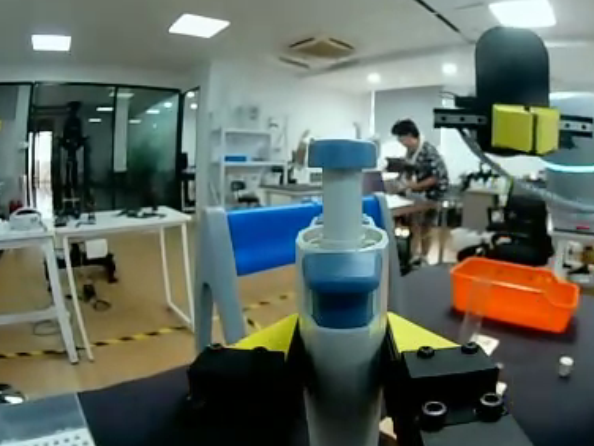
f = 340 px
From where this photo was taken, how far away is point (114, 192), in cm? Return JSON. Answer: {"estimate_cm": 510}
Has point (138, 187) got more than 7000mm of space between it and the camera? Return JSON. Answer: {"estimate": false}
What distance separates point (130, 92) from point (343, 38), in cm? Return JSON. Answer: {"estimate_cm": 371}
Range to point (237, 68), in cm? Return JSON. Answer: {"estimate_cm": 475}
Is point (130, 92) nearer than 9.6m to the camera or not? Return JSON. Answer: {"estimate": true}
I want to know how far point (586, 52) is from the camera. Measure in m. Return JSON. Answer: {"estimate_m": 2.39}
